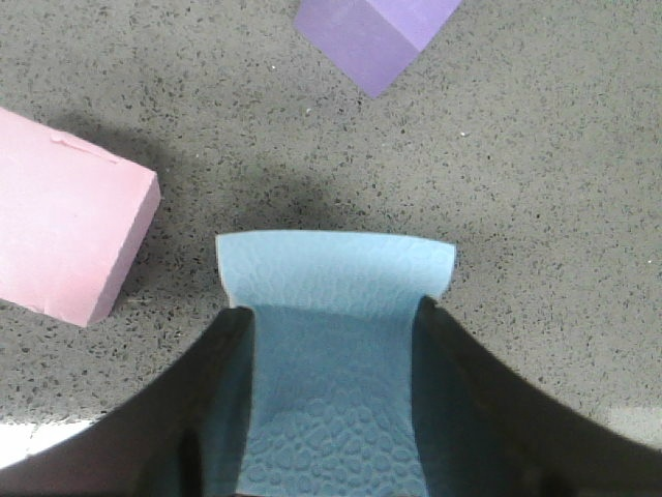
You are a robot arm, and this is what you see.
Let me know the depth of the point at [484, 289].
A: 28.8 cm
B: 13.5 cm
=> A
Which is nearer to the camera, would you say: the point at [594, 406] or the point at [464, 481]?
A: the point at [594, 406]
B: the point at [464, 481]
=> B
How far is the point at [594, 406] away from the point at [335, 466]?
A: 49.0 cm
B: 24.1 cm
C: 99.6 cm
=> B
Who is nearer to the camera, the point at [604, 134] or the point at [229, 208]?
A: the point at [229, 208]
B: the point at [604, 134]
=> A
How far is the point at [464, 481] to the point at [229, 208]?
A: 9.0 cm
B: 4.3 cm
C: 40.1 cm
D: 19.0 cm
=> D
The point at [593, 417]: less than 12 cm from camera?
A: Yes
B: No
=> B
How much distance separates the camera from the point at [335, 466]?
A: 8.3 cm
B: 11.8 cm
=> B
